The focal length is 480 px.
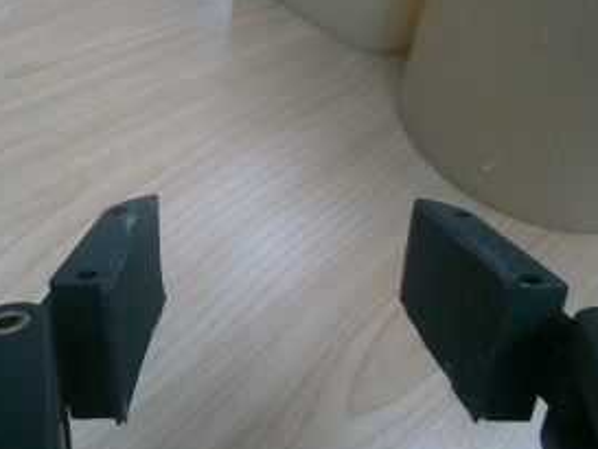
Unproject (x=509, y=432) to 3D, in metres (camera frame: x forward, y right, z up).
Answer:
(0.161, 0.067, -0.067)

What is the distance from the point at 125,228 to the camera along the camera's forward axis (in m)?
0.085

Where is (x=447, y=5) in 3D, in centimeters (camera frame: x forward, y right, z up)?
(19.8, 5.9, 8.8)

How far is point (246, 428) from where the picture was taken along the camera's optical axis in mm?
148

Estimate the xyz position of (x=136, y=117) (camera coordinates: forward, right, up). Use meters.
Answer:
(0.221, -0.078, 0.052)

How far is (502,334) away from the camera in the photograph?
0.256ft

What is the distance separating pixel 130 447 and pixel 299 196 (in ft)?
0.383

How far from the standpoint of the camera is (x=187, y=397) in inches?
5.91

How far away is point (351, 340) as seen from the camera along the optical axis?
6.74 inches

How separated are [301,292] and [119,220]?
0.331 ft

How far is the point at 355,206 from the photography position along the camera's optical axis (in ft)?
0.683

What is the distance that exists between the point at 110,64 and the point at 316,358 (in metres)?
0.185

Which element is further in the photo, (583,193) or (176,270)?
(583,193)

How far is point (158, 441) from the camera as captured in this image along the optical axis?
141 millimetres

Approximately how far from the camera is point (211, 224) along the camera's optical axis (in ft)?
0.628

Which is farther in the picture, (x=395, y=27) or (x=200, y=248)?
(x=395, y=27)

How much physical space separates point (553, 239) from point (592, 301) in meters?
0.029

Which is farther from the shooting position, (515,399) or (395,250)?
(395,250)

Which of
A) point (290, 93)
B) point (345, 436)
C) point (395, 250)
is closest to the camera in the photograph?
point (345, 436)

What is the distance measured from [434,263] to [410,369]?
84mm

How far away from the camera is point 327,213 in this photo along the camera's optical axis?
204mm

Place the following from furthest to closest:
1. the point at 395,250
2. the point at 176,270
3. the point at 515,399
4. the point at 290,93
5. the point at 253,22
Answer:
the point at 253,22
the point at 290,93
the point at 395,250
the point at 176,270
the point at 515,399

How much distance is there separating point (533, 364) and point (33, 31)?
0.284 meters
